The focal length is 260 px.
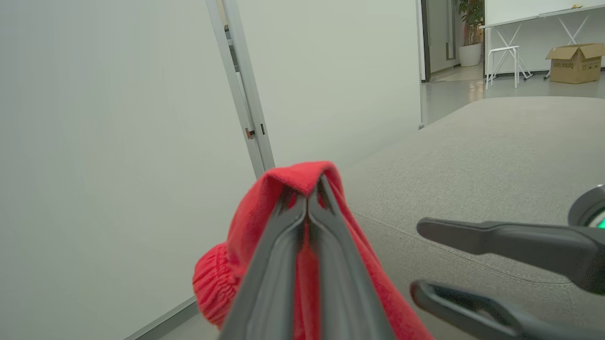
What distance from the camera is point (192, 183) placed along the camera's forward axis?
2.348 ft

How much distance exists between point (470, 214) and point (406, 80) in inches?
36.92

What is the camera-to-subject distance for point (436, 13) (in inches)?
142.14

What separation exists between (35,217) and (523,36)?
3886mm

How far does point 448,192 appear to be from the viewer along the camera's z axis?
0.505m

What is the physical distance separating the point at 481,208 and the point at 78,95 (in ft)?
2.694

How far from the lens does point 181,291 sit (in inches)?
29.37

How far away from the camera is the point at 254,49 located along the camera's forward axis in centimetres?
75.7

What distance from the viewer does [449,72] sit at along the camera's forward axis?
3.966 meters

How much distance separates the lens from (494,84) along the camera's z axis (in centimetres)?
278.4

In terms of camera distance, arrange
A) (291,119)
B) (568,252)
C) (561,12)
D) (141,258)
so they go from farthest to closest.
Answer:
(561,12)
(291,119)
(141,258)
(568,252)

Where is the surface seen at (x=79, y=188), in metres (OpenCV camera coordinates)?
(-0.495, 0.042, 0.558)

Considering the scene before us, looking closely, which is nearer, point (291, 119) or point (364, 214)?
point (364, 214)

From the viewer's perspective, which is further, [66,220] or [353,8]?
[353,8]

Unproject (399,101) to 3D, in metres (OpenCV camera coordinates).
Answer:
(0.452, -0.320, 1.210)

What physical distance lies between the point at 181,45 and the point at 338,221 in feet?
2.362

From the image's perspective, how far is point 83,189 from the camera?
0.563 metres

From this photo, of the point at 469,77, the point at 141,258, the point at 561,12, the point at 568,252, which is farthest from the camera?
the point at 469,77

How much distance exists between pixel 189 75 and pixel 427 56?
3.853 m

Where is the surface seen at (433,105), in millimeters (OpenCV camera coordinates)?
(1278, -633, 2531)

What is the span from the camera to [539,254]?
0.114m

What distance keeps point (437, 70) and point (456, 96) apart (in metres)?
1.486

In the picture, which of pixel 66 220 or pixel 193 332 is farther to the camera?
pixel 193 332
